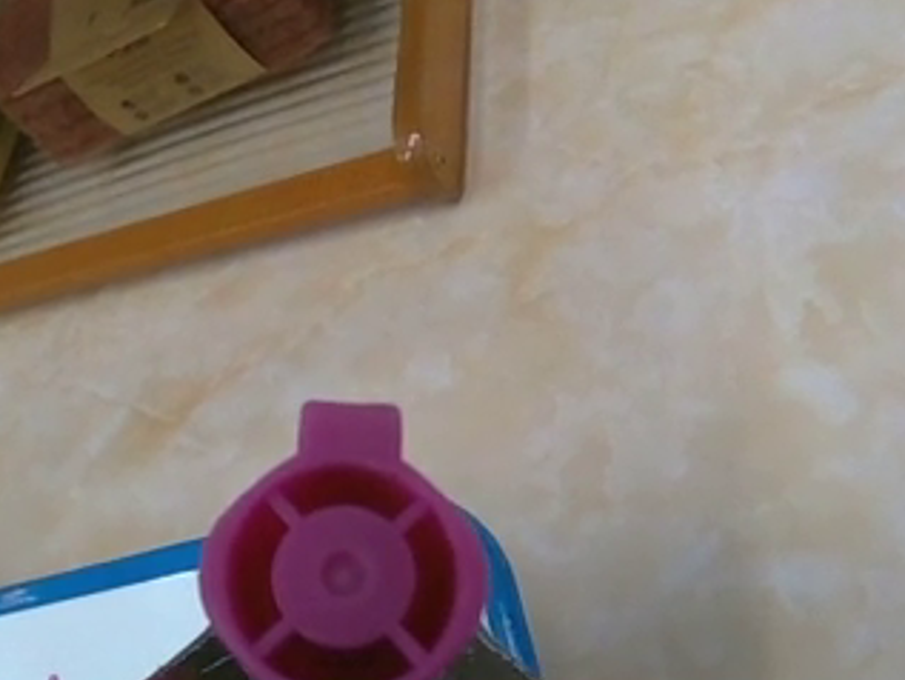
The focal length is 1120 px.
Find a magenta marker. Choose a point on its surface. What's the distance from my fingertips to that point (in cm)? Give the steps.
Where the fingertips would meet: at (356, 564), depth ≈ 14.9 cm
Magenta marker: at (341, 564), depth ≈ 7.3 cm
Ahead = object depth − fingertip depth = 7.3 − 14.9 = -7.6 cm
Right of the fingertips ≈ 0.1 cm
Down from the fingertips ≈ -1.0 cm
Distance = √(ahead² + right² + down²) = √((-7.6)² + 0.1² + (-1.0)²) = 7.7 cm
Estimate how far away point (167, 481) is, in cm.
42.8
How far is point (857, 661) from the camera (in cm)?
28.7
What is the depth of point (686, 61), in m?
0.40
